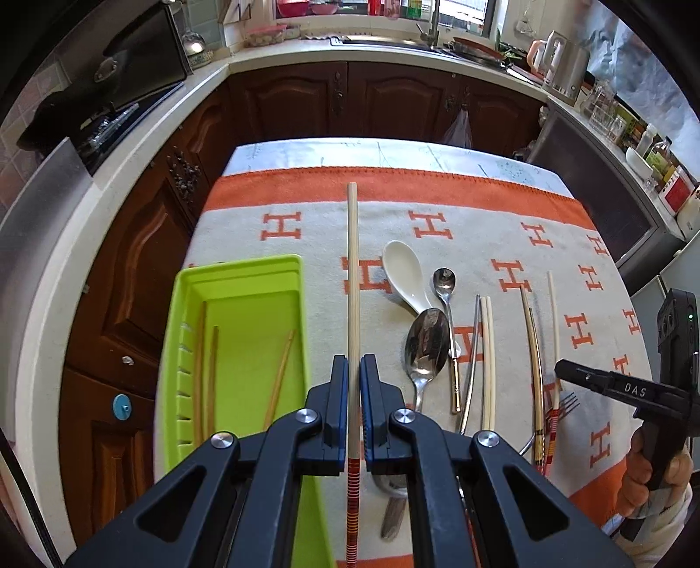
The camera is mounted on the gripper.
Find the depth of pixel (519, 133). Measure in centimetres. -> 74.8 cm
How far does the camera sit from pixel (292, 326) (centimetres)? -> 23.9 cm
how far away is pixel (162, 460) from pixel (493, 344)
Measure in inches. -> 13.3 in
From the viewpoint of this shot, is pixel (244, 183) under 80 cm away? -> yes
